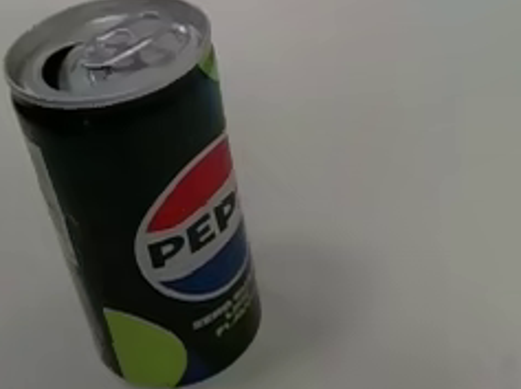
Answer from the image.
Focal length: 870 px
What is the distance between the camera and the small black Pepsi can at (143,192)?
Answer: Around 21.3 centimetres
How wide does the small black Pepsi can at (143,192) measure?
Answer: Around 4.9 centimetres
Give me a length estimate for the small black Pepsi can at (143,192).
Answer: Around 11.3 centimetres
